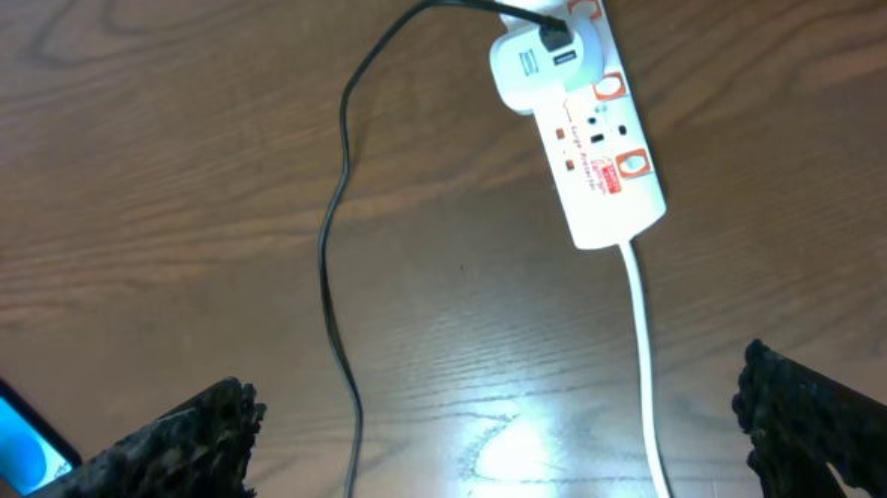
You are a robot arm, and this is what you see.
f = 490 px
<question>Looking at the image, is the white adaptor at (560, 78) situated on the gripper's left or right?</question>
<answer>right</answer>
<question>Does the TCP fall short of the white adaptor at (560, 78) after 97 mm along its heading? Reply YES or NO.</question>
<answer>YES.</answer>
